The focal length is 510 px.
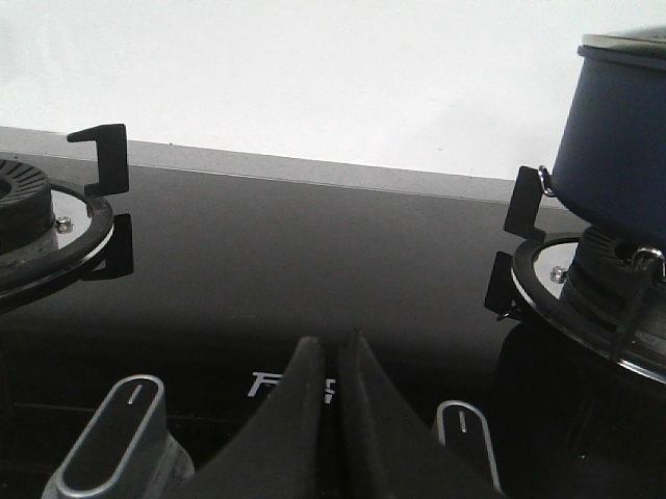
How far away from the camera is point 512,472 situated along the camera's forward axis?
0.197 metres

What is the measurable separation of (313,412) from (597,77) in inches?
9.93

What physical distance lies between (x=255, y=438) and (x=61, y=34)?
0.557 meters

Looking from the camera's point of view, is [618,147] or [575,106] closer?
[618,147]

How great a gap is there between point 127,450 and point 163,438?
0.025 metres

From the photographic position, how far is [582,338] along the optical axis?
0.274 metres

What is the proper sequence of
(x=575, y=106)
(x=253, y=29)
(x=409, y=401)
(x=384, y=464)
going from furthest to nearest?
(x=253, y=29) → (x=575, y=106) → (x=409, y=401) → (x=384, y=464)

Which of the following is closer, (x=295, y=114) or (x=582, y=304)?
(x=582, y=304)

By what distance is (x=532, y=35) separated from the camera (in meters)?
0.507

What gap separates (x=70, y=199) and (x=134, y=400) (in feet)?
0.835

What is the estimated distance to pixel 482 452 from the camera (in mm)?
147

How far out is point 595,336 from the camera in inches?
10.71

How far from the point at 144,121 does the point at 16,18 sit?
0.488 ft

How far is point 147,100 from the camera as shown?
536 millimetres

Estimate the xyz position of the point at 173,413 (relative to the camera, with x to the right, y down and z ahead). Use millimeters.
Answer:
(-64, 74, 207)

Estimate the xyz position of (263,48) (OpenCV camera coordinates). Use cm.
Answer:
(-7.0, -18.0, 51.4)

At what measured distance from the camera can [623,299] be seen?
279 mm

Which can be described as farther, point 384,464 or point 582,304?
point 582,304

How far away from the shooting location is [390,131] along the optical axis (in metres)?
0.546

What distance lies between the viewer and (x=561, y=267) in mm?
339

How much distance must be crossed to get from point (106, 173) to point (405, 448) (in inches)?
13.72

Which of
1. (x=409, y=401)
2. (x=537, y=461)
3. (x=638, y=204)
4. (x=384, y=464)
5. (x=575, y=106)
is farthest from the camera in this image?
(x=575, y=106)

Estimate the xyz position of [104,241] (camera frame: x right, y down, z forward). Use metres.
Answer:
(-0.142, 0.008, 0.319)
